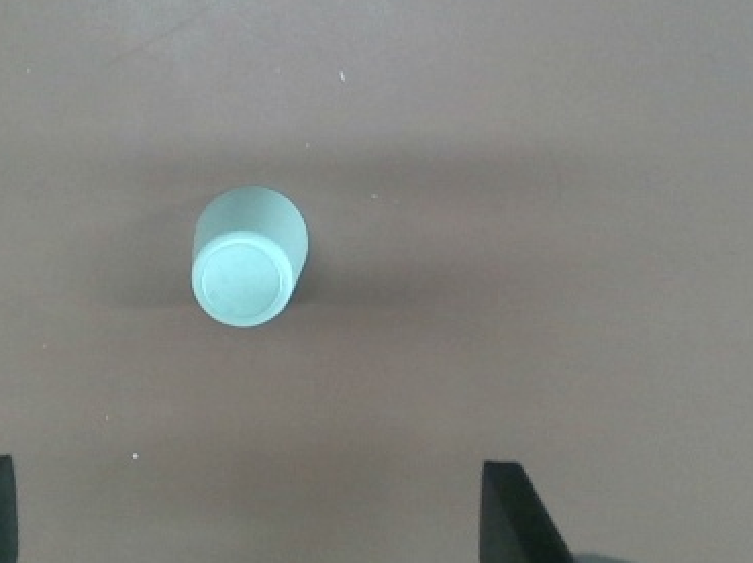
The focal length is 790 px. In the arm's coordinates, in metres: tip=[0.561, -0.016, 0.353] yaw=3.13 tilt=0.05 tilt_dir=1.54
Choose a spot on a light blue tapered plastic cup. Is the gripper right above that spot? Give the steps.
Light blue tapered plastic cup: at (252, 235)
Going straight down, the gripper lands at: (287, 193)
Gap right in the image ≈ -0.018 m
Gap up in the image ≈ -0.010 m
Image right, in the arm's axes = (cos(yaw), sin(yaw)) = (cos(3.13), sin(3.13)) = (-1.000, 0.012)
Image up, in the arm's axes = (-sin(yaw), cos(yaw)) = (-0.012, -1.000)
Move = gap right × image right + gap up × image up = -0.018 × (-1.000, 0.012) + (-0.010) × (-0.012, -1.000) = (0.018, 0.010) m
New position = tip + move = (0.561, -0.016) + (0.018, 0.010) = (0.579, -0.006) m
Length of the move = √(0.018² + 0.010²) = 0.021 m
Lined up (within 0.02 m)? 0.021 ≥ 0.02, so no
